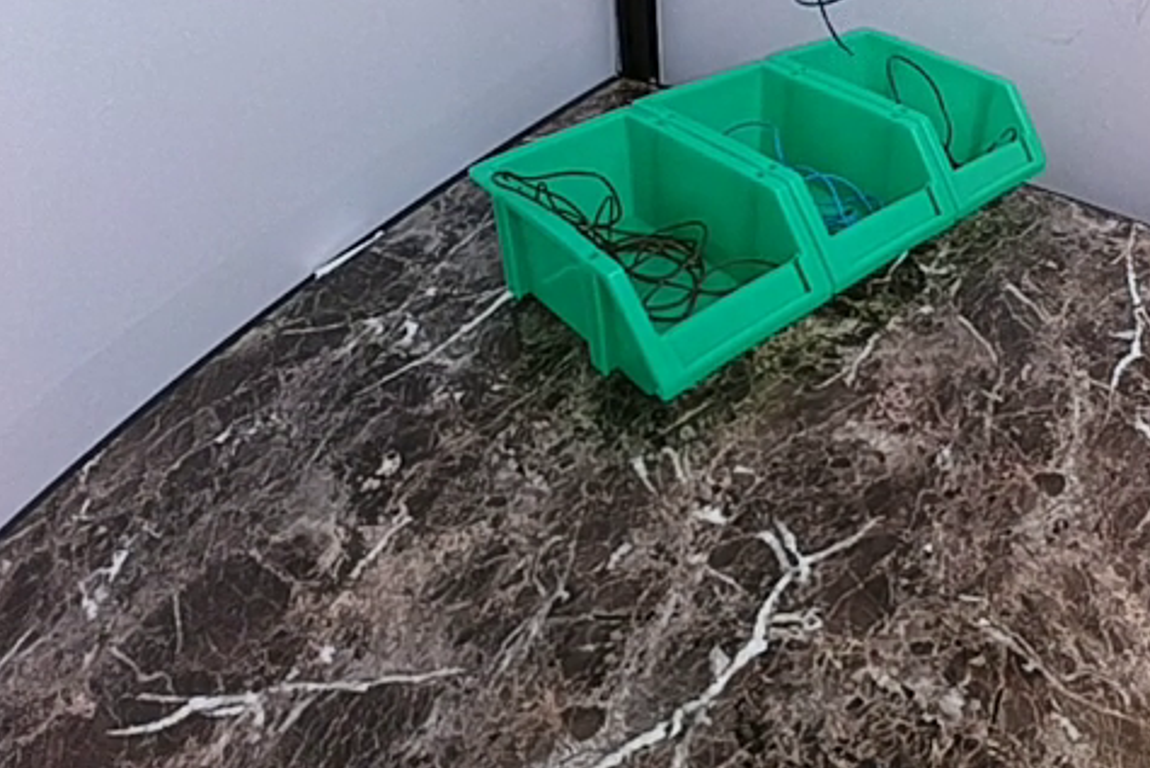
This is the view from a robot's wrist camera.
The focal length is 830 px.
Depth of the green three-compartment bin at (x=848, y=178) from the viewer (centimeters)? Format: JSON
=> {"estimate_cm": 54.4}
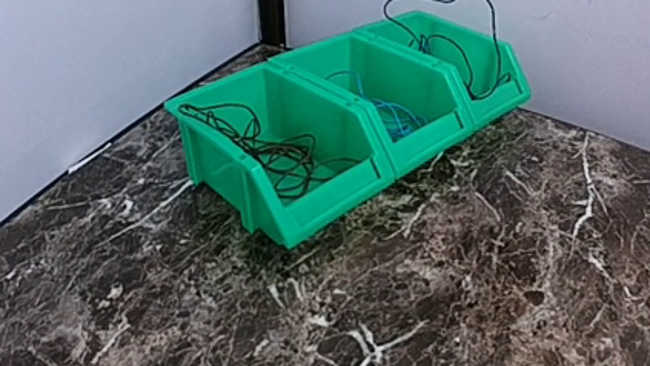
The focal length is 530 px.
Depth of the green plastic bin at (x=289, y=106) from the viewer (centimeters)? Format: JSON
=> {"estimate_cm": 50.7}
